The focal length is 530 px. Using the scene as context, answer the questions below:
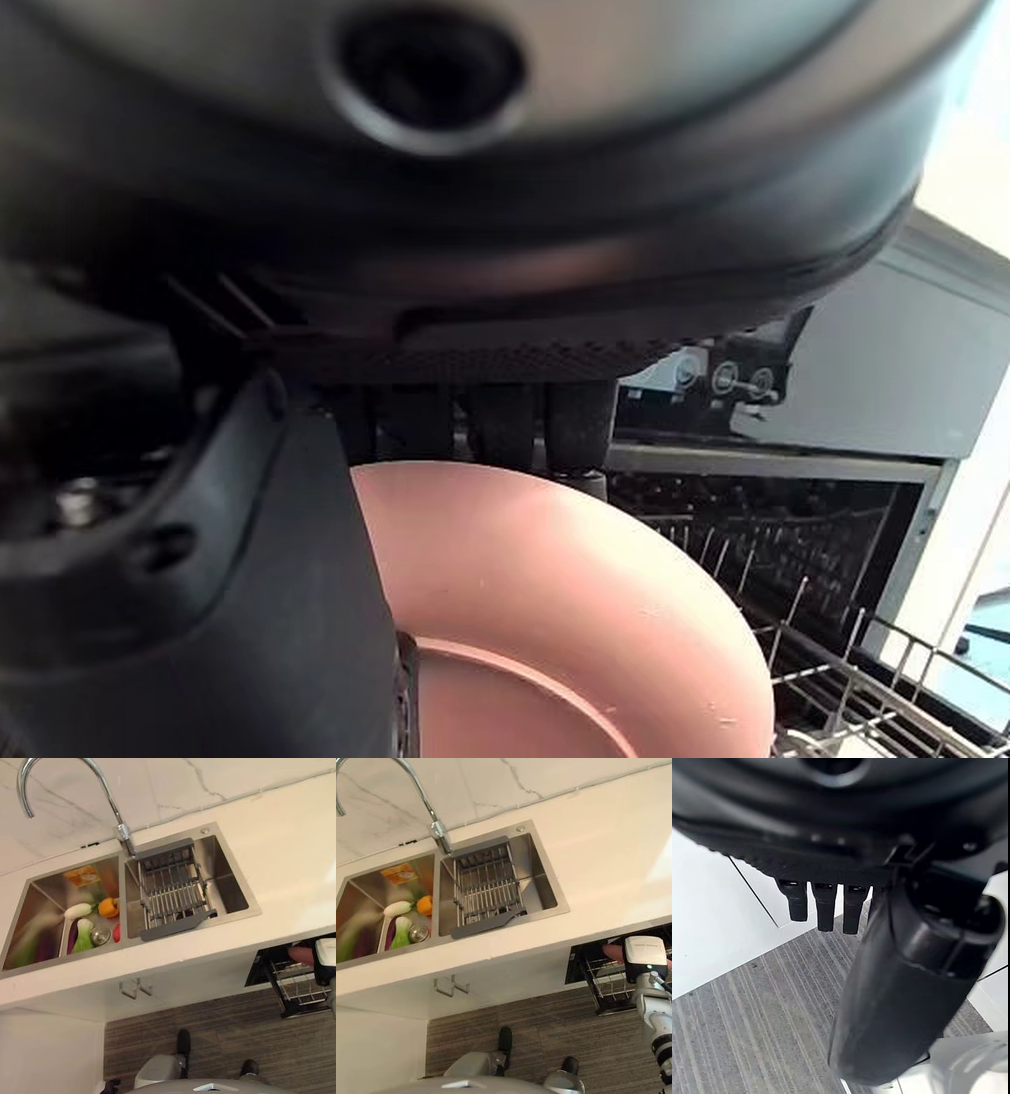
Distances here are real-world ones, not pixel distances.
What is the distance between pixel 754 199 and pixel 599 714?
11.9 cm

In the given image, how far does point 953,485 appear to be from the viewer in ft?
1.418

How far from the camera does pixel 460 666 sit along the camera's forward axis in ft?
0.396

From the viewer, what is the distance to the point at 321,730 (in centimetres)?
6.0

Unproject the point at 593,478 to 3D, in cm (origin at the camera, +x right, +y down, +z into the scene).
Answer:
(2.4, 2.7, 14.1)

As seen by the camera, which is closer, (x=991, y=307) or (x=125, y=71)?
(x=125, y=71)

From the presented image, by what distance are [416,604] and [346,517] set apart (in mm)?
63

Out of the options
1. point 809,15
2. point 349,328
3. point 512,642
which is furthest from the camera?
point 512,642

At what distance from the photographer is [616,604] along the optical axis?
11.7cm

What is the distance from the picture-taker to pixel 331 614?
0.062m

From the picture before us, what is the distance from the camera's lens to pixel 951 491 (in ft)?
1.424

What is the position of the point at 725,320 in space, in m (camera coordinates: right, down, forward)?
(0.027, -0.007, 0.064)

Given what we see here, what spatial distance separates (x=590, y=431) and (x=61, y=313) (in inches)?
4.20

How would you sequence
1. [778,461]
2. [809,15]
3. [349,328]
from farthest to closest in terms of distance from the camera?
[778,461], [349,328], [809,15]

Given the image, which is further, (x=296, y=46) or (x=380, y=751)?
(x=380, y=751)

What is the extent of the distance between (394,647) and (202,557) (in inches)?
1.60

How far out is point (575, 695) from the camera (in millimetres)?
119

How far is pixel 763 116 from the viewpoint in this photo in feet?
0.146

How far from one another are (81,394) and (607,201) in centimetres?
5.3

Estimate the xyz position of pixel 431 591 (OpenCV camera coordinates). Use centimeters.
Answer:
(-1.7, 4.9, 11.9)

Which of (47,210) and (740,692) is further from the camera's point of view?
(740,692)

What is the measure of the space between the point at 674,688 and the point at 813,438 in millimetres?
254

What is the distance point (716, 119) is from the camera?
0.148ft
